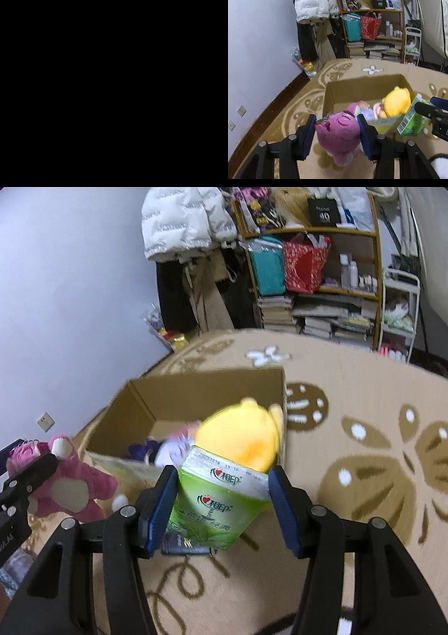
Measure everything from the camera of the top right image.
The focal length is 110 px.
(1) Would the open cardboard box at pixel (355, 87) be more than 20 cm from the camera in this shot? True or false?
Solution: true
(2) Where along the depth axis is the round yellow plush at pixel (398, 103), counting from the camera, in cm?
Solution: 23.0 cm
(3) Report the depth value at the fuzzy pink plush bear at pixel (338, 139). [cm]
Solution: 8.9 cm
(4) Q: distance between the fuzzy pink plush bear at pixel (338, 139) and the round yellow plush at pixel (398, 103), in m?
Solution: 0.205 m
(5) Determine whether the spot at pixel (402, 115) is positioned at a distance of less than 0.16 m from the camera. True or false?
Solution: false
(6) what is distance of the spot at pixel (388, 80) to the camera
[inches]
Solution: 12.2 in
